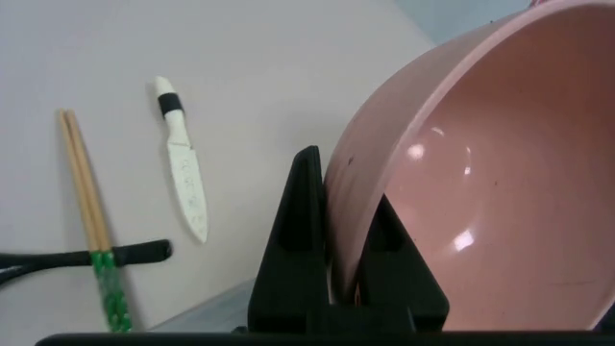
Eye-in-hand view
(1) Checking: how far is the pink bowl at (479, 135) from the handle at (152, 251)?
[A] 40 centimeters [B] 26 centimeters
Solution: [B] 26 centimeters
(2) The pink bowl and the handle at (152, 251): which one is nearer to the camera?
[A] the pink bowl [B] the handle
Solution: [A] the pink bowl
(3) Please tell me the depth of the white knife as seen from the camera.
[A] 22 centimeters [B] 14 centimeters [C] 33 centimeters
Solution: [C] 33 centimeters
